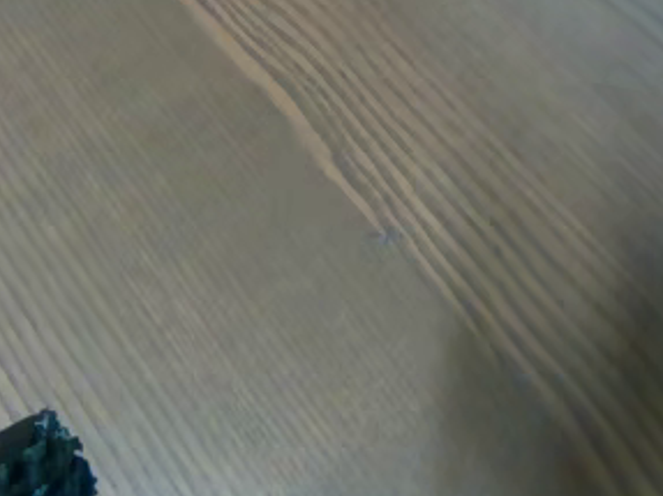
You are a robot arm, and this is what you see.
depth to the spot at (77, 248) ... 0.342 metres
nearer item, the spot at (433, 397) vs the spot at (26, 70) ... the spot at (433, 397)
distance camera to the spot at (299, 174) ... 0.358 metres
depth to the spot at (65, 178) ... 0.356 metres
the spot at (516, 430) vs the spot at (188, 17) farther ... the spot at (188, 17)
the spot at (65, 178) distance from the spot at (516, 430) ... 0.229 metres
